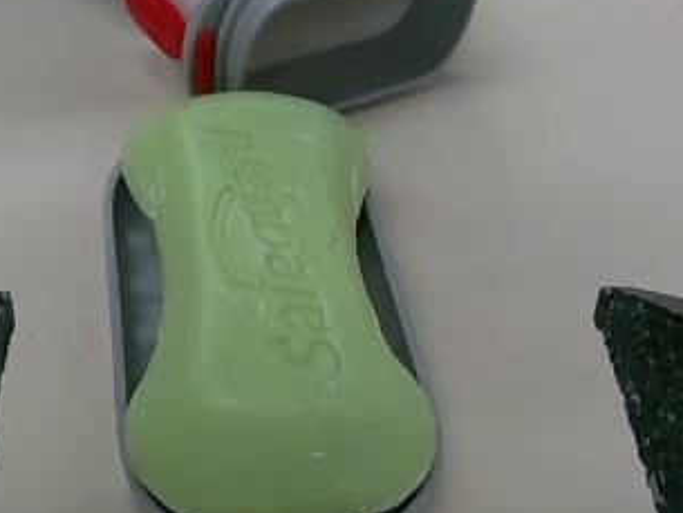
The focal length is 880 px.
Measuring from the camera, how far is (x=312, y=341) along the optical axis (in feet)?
0.475

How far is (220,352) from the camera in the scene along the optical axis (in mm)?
141

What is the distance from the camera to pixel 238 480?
0.134 metres

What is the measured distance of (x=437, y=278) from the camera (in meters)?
0.194

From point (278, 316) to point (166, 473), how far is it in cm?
3.2

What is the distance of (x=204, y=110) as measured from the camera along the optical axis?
6.98 inches

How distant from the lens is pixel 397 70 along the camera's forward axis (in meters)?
0.227

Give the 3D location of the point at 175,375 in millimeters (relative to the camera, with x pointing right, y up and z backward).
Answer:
(-27, -19, -140)

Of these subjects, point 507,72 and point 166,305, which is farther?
point 507,72

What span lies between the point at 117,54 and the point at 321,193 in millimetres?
94

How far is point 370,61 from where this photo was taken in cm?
22.5

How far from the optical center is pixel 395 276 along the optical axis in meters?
0.187

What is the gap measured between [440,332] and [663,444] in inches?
3.62

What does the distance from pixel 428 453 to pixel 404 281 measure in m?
0.053

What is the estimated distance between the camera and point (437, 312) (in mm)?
188

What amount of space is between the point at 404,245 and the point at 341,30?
58 millimetres

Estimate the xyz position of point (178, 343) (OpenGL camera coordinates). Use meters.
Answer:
(-0.027, -0.015, -0.144)

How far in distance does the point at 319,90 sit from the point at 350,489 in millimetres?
112

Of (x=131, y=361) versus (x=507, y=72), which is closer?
(x=131, y=361)

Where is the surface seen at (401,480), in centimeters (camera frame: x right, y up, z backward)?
(0.9, -3.6, -14.2)
